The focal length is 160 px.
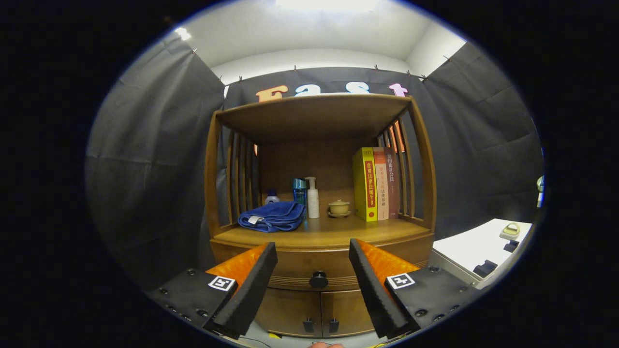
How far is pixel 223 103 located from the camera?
46.62 inches

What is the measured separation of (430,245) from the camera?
0.273 meters

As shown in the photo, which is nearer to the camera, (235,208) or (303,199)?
(235,208)

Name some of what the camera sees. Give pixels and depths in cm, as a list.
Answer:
- drawer (319, 270): 29.1 cm

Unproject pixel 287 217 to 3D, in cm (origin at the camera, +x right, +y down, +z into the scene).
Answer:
(-7.2, 12.4, 44.2)

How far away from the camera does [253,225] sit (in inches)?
17.04

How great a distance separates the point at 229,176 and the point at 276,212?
0.651 feet

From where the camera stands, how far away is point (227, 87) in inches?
49.93

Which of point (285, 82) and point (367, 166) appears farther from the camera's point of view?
point (285, 82)

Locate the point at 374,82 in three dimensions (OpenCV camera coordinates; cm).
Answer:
(57.6, -104.8, 113.2)

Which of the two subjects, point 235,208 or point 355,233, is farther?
point 235,208

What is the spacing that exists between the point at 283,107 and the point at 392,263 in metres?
0.455

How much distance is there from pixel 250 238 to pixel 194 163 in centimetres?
78.7

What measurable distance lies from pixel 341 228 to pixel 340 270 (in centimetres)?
16.5

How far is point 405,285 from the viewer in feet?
0.173

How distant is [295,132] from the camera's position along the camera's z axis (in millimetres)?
596

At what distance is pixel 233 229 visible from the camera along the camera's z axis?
417mm

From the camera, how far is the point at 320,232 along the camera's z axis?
0.415 meters
